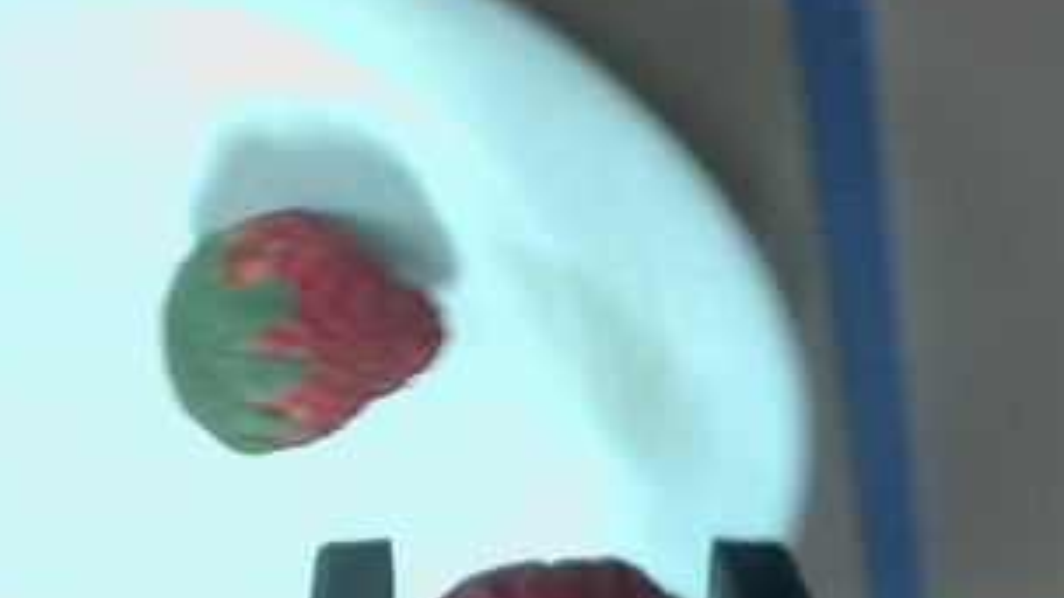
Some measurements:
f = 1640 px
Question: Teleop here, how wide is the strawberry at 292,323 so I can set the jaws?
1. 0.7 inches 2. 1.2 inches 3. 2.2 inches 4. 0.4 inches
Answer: 2.

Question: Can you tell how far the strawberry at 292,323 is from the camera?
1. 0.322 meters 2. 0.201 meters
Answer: 2.

